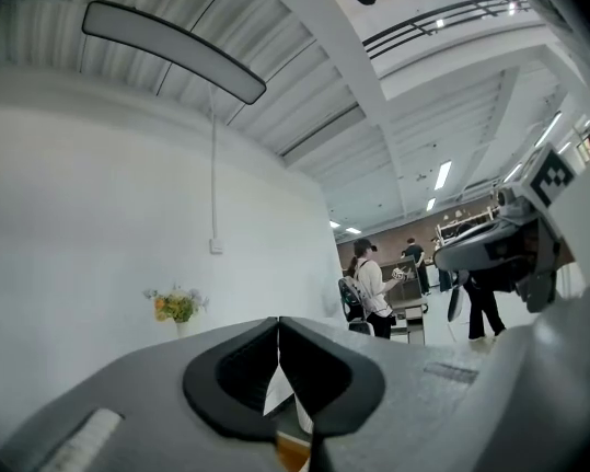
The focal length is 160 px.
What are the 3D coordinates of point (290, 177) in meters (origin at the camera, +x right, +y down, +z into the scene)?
(-0.053, -0.771, 2.112)

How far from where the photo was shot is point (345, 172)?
107.89 inches

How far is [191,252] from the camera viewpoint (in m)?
0.859

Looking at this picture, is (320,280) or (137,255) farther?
(320,280)

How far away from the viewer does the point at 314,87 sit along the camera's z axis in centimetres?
120.9

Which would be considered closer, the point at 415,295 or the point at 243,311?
the point at 243,311

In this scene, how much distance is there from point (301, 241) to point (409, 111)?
2.159 m

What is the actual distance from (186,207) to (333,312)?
1948 millimetres

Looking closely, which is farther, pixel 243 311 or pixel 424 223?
pixel 424 223

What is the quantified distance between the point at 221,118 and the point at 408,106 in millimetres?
1915

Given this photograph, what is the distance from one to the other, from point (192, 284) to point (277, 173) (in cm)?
152.3

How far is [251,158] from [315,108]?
84.9 cm

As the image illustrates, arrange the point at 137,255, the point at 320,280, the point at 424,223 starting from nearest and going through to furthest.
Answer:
the point at 137,255
the point at 320,280
the point at 424,223

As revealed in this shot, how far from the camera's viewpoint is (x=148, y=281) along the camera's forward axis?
62.8 centimetres

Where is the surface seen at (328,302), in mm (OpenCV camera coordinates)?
(424, 822, 1937)

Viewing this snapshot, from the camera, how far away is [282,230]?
1638 millimetres

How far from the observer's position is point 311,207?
233.9 centimetres

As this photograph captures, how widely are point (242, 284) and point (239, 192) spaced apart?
0.752 m

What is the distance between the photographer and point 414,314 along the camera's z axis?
1839 millimetres

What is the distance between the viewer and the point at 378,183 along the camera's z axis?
323.8 centimetres

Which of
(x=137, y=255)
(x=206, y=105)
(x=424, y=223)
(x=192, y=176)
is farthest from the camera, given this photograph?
(x=424, y=223)

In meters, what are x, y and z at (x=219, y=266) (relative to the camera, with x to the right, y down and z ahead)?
(-0.484, 0.199, 0.985)

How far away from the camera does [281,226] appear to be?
1.644 m
